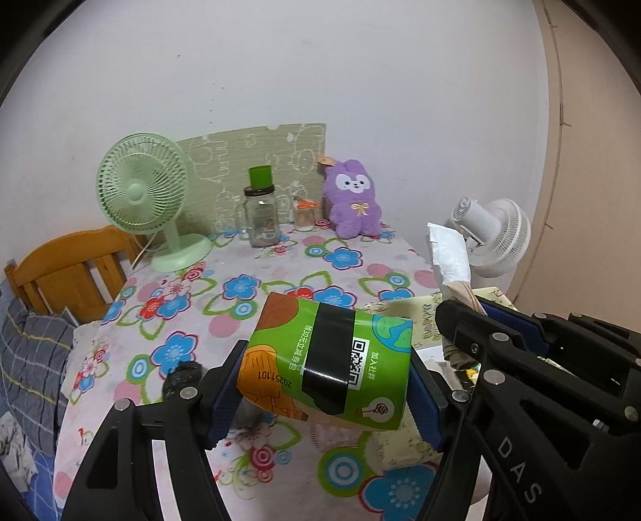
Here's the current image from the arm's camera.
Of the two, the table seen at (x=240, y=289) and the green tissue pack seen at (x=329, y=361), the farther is the table.
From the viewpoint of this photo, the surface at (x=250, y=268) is 19.5 in away.
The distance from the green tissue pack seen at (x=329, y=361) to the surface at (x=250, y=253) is 19.6 in.
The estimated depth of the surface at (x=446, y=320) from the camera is 4.3 in.
